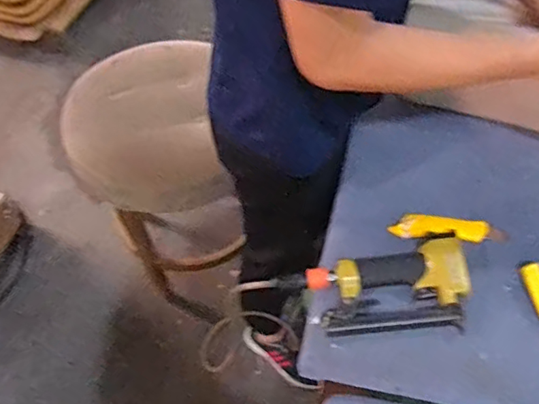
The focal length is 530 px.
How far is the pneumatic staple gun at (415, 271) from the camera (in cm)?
70.6
